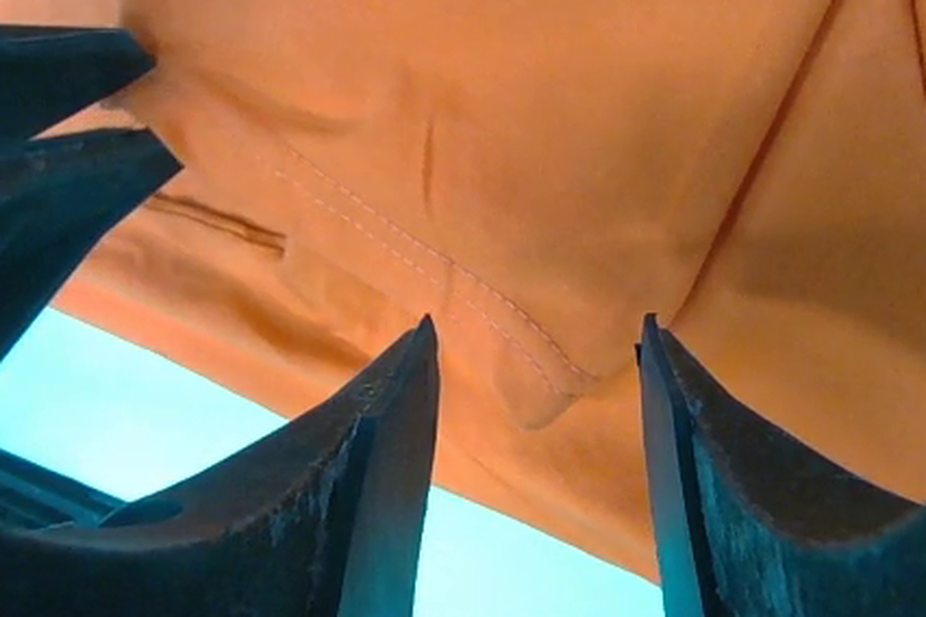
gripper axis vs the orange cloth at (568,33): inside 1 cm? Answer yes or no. no
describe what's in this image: A close-up of orange fabric with seams and a double row of stitching on a pale cyan surface, with dark gripper jaws at the bottom and another pair of dark pointed tips at the left.
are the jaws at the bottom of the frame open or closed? They're open, with a clear gap between the two tips.
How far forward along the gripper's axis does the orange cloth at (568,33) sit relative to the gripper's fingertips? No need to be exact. 5 cm or so.
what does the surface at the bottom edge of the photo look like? It's a plain, bright surface with a pale cyan tint.
